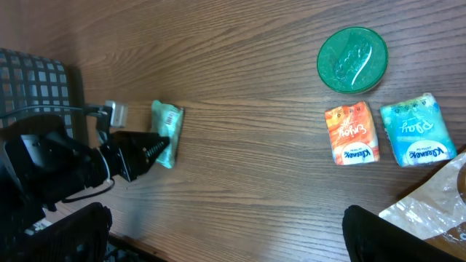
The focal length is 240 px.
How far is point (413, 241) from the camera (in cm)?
6.4
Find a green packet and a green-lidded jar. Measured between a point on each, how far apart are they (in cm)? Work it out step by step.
Green packet: pixel (167, 115), depth ≈ 47.0 cm
Green-lidded jar: pixel (353, 53), depth ≈ 23.5 cm
Gap in the image plane ≈ 25.2 cm
Depth gap = 47.0 - 23.5 = 23.5 cm
Distance = √(gap in the image plane² + depth gap²) = √(25.2² + 23.5²) = 34.5 cm
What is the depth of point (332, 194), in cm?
33.9
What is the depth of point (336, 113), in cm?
30.0
